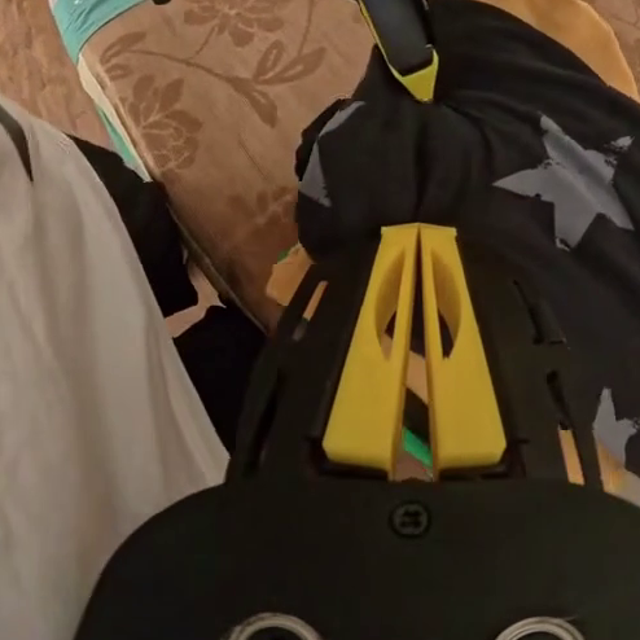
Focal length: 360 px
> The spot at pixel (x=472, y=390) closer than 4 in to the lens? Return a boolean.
true
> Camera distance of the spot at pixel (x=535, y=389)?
~2.6 in
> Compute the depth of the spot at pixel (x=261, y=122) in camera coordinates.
~16.4 in
